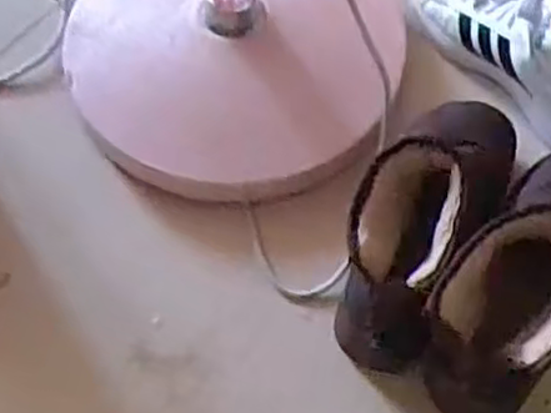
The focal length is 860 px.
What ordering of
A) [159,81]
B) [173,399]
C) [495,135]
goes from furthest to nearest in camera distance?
[159,81], [495,135], [173,399]

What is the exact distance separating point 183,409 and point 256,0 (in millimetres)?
383

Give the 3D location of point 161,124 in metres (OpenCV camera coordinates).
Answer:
(-0.108, -0.078, 0.839)

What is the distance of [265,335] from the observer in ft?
2.427

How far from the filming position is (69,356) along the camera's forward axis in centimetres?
95.0

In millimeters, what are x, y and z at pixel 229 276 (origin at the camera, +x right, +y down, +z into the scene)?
(-41, 62, 763)

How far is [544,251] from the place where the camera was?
707mm

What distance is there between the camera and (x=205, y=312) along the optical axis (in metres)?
0.748

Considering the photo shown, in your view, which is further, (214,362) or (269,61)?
(269,61)

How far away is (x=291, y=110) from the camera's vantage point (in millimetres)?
839

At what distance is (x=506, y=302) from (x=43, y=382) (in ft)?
1.656

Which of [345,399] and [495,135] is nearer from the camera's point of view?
[345,399]

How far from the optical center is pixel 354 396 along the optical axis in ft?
2.344

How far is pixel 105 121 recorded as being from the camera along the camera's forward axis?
0.839 meters

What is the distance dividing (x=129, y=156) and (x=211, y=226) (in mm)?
105

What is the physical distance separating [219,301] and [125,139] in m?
0.189

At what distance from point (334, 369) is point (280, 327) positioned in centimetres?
5.9

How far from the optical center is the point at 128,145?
2.714 feet

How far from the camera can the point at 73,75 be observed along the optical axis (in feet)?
2.820

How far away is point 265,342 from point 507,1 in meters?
0.389

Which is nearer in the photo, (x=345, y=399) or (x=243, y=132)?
(x=345, y=399)

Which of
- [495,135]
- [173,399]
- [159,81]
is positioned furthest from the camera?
[159,81]

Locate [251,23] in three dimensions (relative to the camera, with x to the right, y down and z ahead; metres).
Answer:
(-0.022, -0.173, 0.830)
